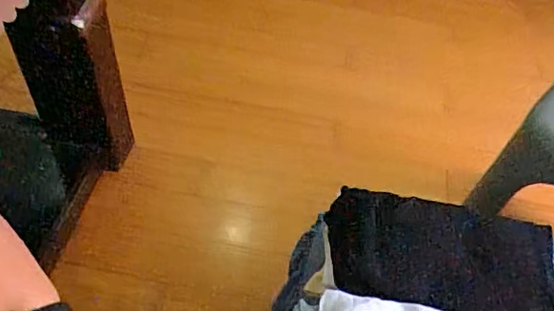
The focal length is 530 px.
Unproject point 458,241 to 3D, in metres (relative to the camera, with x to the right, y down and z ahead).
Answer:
(0.238, 0.112, 0.687)

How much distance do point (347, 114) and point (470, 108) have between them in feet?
1.587

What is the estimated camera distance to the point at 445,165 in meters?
2.128

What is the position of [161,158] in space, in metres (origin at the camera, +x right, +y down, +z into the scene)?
(-0.330, 0.008, 1.530)

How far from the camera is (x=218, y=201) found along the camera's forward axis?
1.476 m

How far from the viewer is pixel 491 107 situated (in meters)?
2.018

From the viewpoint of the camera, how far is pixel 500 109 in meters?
2.028

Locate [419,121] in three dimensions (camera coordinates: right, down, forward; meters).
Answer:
(0.567, -0.136, 2.094)

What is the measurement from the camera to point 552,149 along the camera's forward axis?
96.8 cm

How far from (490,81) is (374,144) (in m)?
0.509

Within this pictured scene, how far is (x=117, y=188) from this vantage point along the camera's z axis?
4.671 ft

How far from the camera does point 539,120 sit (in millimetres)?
993

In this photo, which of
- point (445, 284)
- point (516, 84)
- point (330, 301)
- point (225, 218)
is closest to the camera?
point (330, 301)

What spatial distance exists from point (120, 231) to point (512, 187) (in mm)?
937

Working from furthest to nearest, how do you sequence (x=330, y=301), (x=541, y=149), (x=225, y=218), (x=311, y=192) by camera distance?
(x=311, y=192) > (x=225, y=218) > (x=541, y=149) > (x=330, y=301)

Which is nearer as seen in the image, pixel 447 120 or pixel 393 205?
pixel 393 205

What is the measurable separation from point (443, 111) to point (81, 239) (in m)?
1.415

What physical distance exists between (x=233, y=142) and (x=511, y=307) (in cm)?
131.2

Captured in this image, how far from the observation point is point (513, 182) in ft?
3.331

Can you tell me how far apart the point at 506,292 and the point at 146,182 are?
1.023 meters

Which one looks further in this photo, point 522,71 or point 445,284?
point 522,71

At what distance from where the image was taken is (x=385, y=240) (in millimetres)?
718

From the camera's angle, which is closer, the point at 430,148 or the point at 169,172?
the point at 169,172
